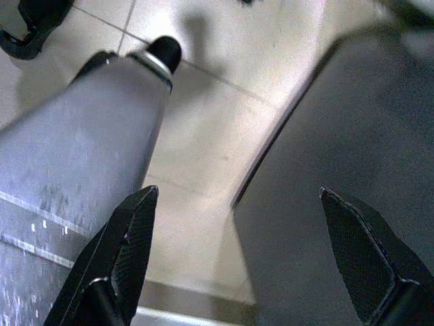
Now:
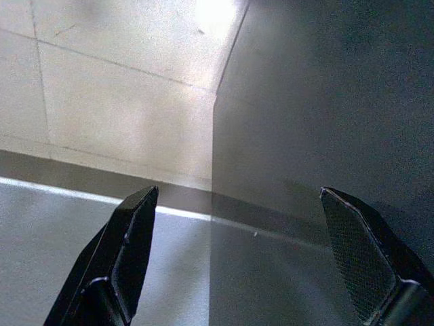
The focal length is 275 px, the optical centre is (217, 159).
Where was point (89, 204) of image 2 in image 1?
hidden
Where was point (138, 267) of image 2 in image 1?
on the gripper
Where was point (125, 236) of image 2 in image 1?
on the gripper
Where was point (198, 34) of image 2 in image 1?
[224, 160]
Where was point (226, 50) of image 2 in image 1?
[244, 175]
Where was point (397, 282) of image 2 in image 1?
on the gripper
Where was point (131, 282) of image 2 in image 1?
on the gripper
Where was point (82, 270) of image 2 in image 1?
on the gripper
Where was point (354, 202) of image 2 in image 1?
on the gripper
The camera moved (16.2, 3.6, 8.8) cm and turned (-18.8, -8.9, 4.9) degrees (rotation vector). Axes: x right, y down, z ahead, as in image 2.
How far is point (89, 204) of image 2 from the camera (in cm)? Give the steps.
Same point in image 1: hidden, so can't triangulate
Estimated depth ~ 71.1 cm
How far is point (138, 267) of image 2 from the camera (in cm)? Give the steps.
Same point in image 1: it moves with the camera, so can't triangulate
Estimated depth ~ 8.5 cm
